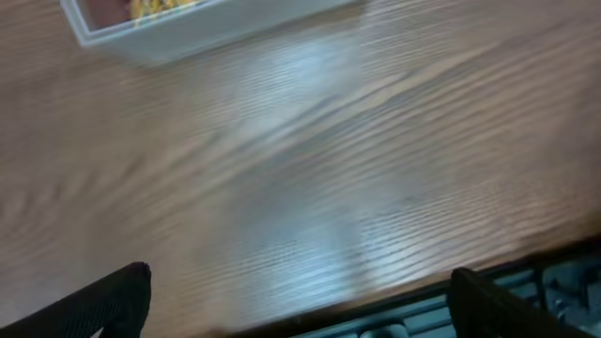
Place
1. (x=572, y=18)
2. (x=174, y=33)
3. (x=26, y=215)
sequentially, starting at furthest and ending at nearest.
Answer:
(x=26, y=215) > (x=572, y=18) > (x=174, y=33)

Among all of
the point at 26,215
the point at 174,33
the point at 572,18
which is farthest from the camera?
the point at 26,215

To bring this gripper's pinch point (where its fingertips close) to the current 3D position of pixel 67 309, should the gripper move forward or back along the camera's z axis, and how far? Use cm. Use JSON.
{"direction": "back", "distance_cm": 3.1}

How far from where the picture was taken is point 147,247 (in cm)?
28.9

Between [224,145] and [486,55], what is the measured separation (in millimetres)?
239

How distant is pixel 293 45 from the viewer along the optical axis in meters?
0.255

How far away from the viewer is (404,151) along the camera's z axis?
0.273 m

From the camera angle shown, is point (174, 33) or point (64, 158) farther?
point (64, 158)

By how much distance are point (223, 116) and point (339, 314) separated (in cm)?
22.1

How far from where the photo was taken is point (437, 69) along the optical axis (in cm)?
26.0

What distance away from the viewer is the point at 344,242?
0.950ft

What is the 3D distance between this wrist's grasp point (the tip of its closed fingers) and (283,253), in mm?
202

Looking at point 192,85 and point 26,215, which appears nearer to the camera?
point 192,85

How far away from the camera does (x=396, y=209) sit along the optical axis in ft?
0.932

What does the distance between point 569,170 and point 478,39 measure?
0.489ft

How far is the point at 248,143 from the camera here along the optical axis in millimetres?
271

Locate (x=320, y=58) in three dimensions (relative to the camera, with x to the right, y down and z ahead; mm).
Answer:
(16, -94, 258)

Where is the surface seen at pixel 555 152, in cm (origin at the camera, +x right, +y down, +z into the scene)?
(23.1, -1.6, 27.5)

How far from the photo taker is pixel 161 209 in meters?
0.282

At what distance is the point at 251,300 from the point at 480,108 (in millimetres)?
279

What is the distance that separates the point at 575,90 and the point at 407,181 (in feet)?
0.542

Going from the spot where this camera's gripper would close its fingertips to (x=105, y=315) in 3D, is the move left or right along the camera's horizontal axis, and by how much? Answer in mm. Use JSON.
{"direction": "left", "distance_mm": 47}

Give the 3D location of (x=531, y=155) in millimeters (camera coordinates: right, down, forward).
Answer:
(210, -13, 275)

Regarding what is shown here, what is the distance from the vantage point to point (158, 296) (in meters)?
0.299

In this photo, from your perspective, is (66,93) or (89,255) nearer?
(66,93)

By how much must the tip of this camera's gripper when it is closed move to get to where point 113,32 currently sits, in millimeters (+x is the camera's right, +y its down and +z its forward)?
(-104, -110, 72)

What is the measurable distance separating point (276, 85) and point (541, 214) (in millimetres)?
275
